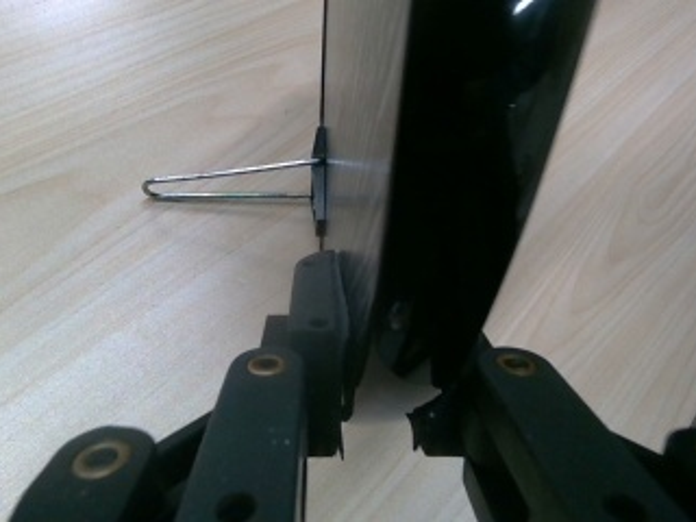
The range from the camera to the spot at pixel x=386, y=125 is 53 millimeters.
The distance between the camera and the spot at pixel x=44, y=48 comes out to 205 millimeters.
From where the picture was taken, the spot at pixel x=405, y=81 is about 45 millimeters away.
